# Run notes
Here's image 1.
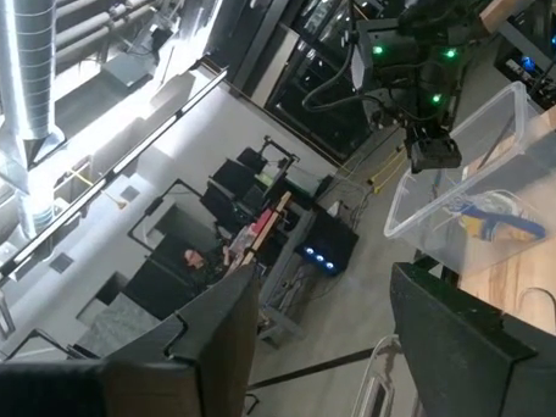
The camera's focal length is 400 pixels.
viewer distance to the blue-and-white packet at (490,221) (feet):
1.7
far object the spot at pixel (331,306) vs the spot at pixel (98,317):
spot at pixel (98,317)
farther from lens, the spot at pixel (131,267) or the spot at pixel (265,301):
spot at pixel (131,267)
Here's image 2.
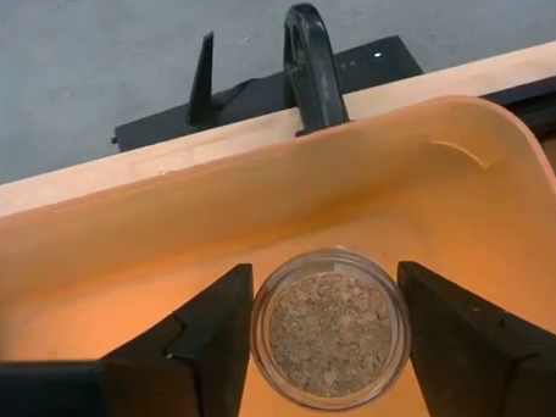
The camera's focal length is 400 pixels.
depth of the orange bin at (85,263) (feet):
0.4
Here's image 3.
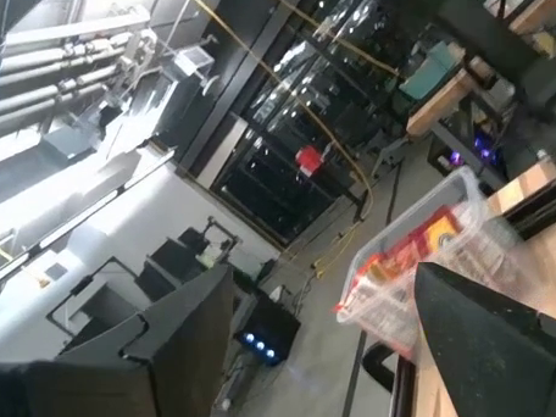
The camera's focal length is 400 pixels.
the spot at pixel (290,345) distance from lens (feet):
11.9
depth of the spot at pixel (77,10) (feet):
9.8
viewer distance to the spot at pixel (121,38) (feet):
11.8
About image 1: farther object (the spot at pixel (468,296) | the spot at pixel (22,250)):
spot at pixel (22,250)
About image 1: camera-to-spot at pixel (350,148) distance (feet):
17.5
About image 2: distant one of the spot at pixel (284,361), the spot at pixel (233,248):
spot at pixel (233,248)
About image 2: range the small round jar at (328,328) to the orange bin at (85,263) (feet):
0.3
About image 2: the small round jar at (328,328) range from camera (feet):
0.3
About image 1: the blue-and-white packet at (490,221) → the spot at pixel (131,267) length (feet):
14.2
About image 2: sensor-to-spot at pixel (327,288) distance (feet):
0.3
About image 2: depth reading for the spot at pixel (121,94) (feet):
3.7
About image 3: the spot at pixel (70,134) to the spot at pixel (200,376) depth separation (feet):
11.7
